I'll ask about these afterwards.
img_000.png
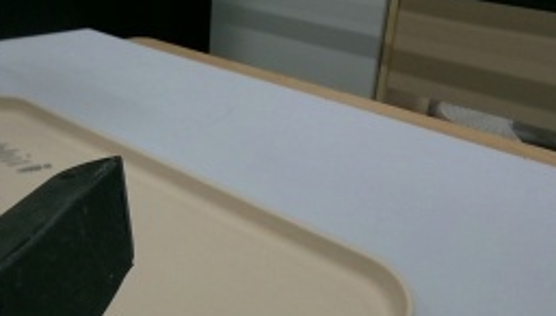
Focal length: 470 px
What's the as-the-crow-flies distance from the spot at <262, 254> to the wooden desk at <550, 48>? 1233 mm
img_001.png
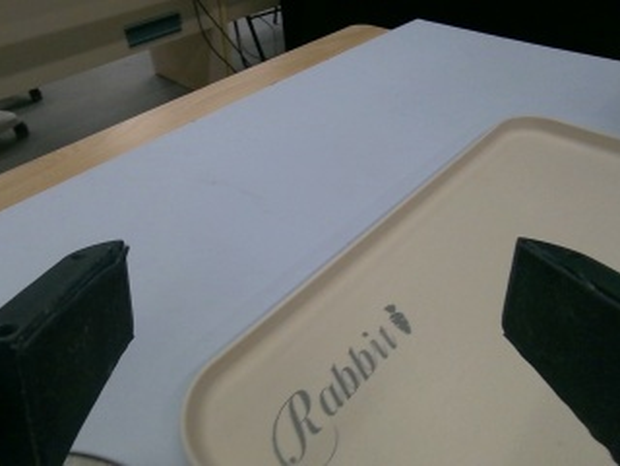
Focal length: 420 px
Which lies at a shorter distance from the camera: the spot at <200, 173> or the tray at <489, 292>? the tray at <489, 292>
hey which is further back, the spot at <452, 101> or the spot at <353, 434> the spot at <452, 101>
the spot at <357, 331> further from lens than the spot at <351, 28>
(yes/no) no
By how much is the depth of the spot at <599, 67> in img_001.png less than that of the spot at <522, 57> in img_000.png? 762 mm
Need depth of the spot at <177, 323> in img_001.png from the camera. 234 mm
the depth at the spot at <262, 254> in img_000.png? 252 mm
